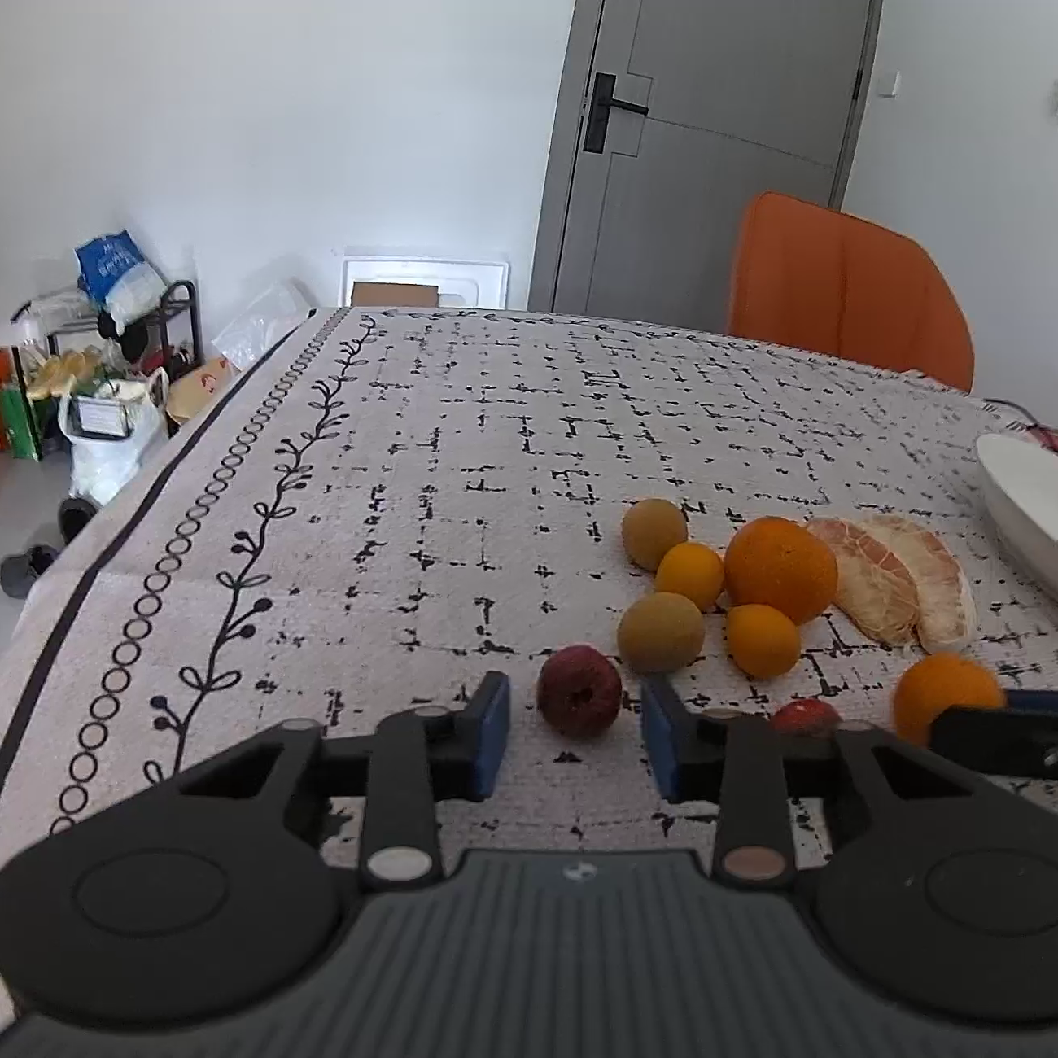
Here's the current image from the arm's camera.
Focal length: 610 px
width across the dark red fruit (inches) = 1.0
Euclidean the orange chair located at [844, 294]–the dark red fruit located at [579, 692] (inches) = 33.6
